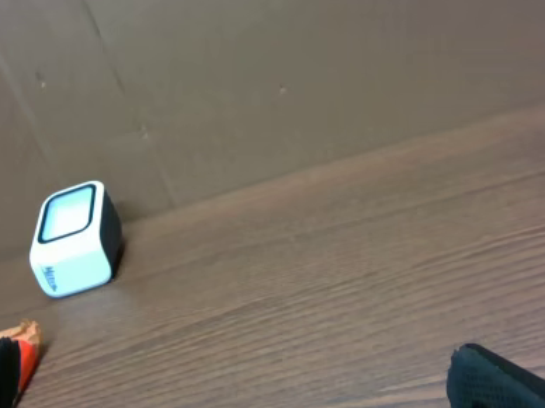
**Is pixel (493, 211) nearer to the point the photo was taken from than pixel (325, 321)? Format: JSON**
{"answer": false}

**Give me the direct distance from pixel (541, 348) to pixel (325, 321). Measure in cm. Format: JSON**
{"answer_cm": 14.5}

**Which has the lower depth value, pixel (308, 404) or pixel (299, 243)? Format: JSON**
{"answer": "pixel (308, 404)"}

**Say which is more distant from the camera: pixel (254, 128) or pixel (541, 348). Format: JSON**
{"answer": "pixel (254, 128)"}

